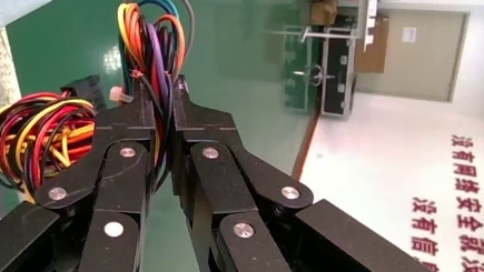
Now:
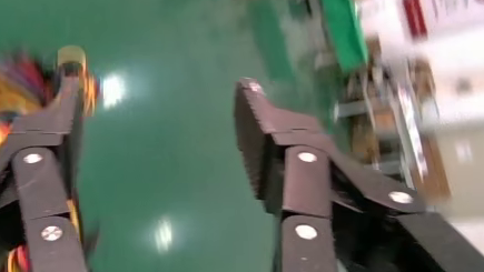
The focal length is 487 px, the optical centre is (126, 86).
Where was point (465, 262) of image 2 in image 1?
on the gripper
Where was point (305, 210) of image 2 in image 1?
on the gripper
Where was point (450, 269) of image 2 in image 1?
on the gripper
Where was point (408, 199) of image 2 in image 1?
on the gripper
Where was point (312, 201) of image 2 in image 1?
on the gripper
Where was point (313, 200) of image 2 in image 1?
on the gripper
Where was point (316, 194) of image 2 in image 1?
on the gripper
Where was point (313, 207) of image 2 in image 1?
on the gripper
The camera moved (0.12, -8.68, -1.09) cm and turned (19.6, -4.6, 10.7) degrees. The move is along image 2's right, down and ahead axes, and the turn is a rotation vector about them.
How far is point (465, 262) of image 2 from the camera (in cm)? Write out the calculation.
In image 1: it moves with the camera, so can't triangulate
Estimated depth: about 8.2 cm
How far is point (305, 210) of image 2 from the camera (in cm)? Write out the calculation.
In image 1: it moves with the camera, so can't triangulate
Estimated depth: about 9.4 cm
